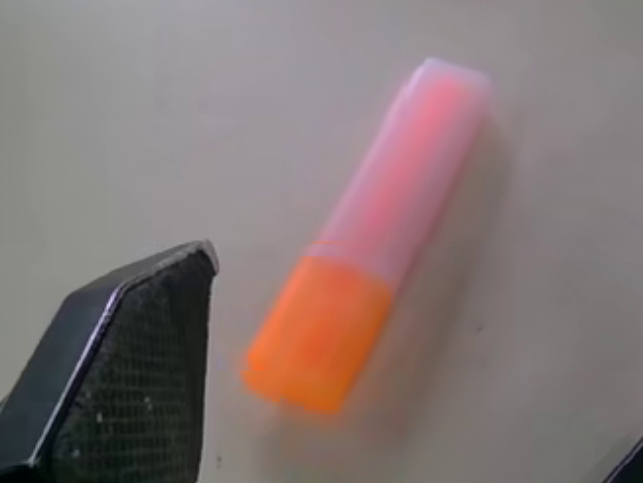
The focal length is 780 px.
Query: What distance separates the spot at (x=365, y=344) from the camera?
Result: about 18.1 cm
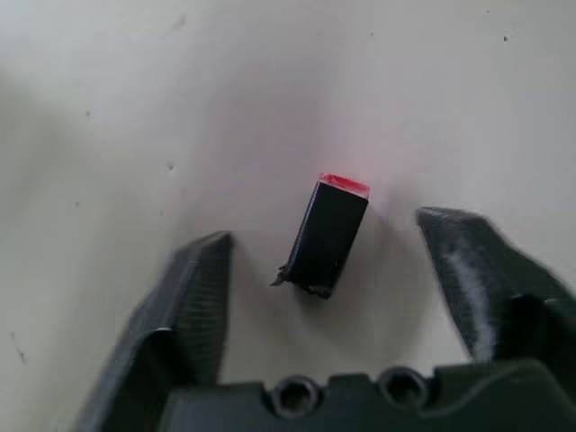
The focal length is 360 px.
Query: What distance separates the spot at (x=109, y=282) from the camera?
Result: about 10.2 cm
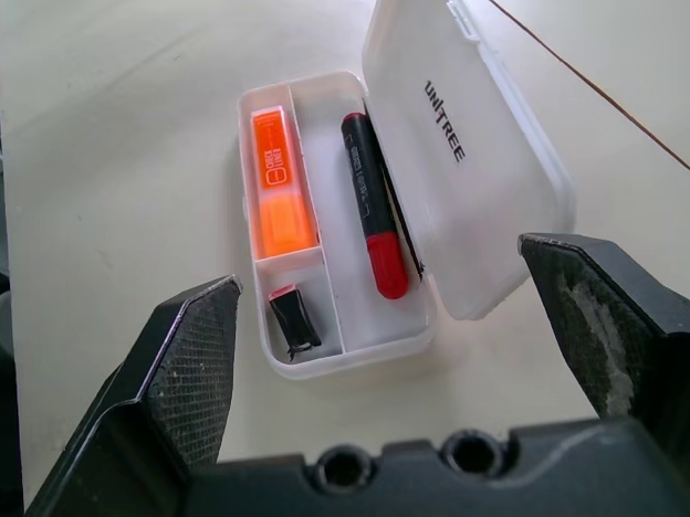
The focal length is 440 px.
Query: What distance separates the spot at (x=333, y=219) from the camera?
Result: about 25.4 cm
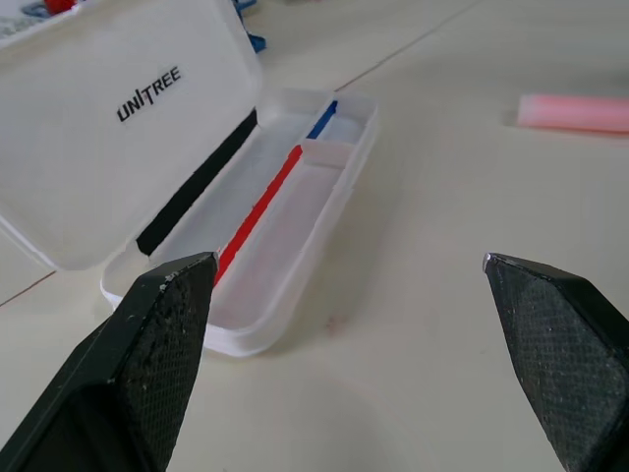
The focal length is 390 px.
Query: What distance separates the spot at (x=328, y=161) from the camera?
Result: about 23.7 cm
